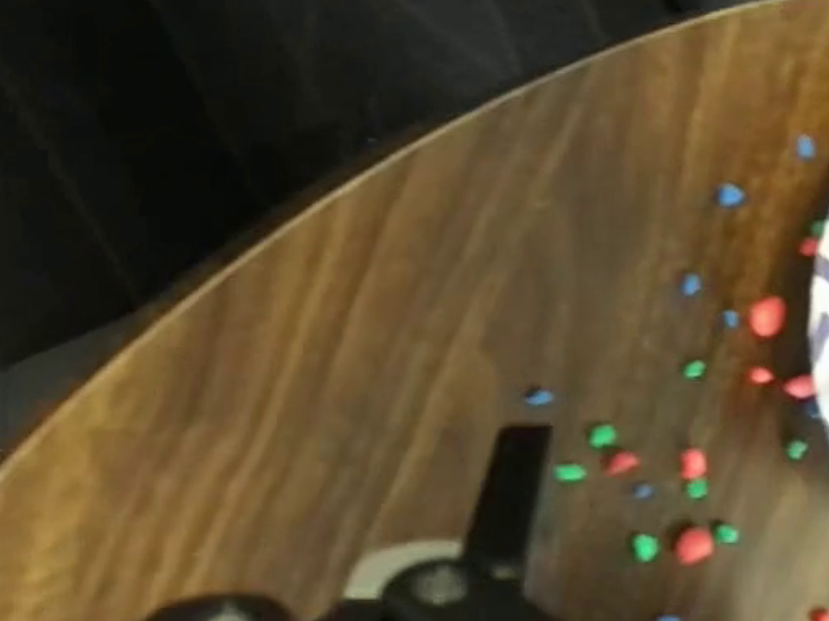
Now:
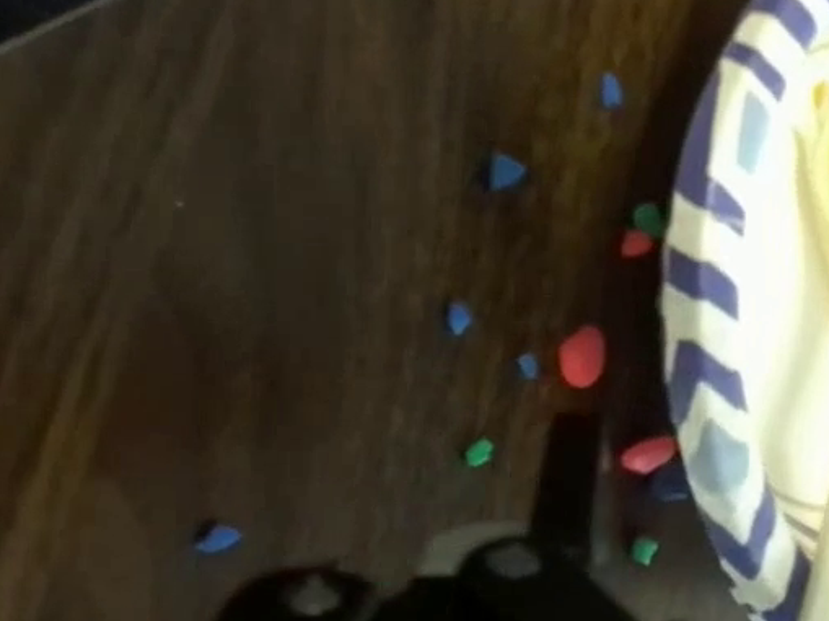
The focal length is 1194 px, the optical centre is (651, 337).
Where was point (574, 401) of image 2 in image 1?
[758, 344]
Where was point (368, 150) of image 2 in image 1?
[648, 178]
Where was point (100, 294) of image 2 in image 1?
[495, 251]
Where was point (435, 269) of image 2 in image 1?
[681, 253]
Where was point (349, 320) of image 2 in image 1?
[626, 279]
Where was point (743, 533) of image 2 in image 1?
out of view
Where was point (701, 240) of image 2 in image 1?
out of view
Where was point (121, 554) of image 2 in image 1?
[489, 398]
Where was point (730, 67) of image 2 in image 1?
out of view
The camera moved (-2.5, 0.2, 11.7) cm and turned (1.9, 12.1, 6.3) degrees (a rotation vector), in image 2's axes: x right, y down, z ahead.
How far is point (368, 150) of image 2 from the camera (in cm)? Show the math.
In image 1: (648, 178)
Lens distortion: small
Corrected for the turn = (648, 178) rotated by (-1.9, -12.1, -6.3) degrees = (377, 230)
Shift in y = 230 - 150 = 80 px
Pixels from centre = 230 - 337 = -107 px
Depth = (focal length · move down - pixels from centre · move ahead) / shift = (1194 · 0.2 - (-107) · 11.7) / 80 = (238.8 - (-1251.9)) / 80 = 1490.7 / 80 = 18.6 cm
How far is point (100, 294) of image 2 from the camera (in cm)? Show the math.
In image 1: (495, 251)
Lens distortion: small
Corrected for the turn = (495, 251) rotated by (-1.9, -12.1, -6.3) degrees = (221, 320)
Shift in x = 221 - 100 = 121 px
Pixels from centre = 221 - 651 = -430 px
Depth = (focal length · move right - pixels from centre · move ahead) / shift = (1194 · (-2.5) - (-430) · 11.7) / 121 = (-2985 - (-5031)) / 121 = 2046 / 121 = 16.9 cm
